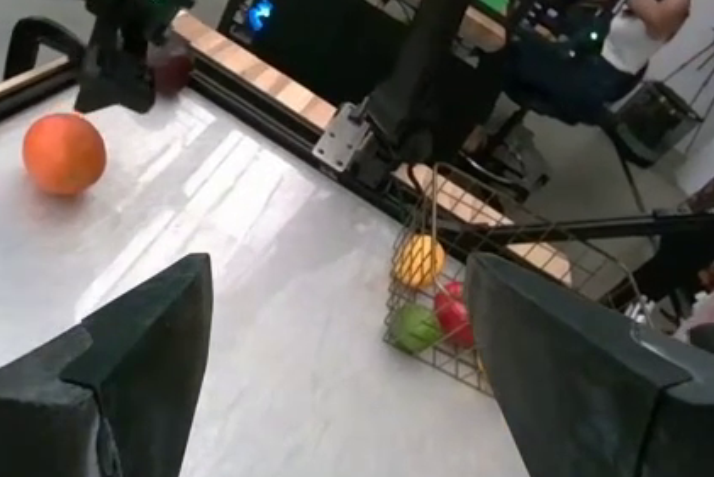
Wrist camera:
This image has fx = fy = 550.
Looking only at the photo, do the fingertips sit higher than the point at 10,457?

Yes.

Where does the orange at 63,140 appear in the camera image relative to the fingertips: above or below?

In the camera image, the orange at 63,140 is above the fingertips.

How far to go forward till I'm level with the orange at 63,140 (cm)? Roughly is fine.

Looks like 37 centimeters.

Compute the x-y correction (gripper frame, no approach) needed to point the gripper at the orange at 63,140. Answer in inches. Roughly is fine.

It's 8 inches to the left and 3 inches down in the gripper's frame.

